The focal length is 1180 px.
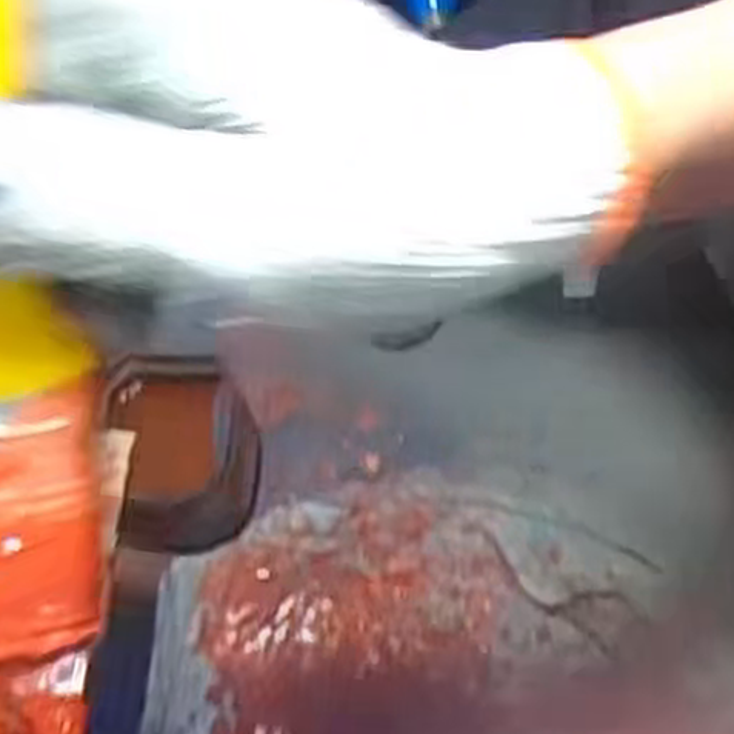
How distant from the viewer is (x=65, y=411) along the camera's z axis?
0.223 metres

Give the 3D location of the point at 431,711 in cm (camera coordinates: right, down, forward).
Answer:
(3.9, 18.6, 68.9)

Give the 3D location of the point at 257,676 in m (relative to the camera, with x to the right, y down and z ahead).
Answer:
(-0.057, 0.167, 0.705)

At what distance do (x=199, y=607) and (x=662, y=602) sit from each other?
0.861 feet

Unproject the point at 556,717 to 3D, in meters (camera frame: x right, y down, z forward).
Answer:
(0.106, 0.188, 0.673)

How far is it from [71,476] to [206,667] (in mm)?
499

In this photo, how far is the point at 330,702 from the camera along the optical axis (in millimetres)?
697

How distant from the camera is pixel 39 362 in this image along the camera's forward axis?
0.715ft

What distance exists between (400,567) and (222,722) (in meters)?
0.125

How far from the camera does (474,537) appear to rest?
72.0cm

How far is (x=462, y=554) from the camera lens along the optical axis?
71.7 centimetres

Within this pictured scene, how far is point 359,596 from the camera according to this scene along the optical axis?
71.7cm

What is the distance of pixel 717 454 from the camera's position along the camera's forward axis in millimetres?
713

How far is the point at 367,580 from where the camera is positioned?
0.719 meters

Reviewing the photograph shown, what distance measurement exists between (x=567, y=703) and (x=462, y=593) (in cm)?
8.4

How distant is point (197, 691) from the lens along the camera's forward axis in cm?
70.0
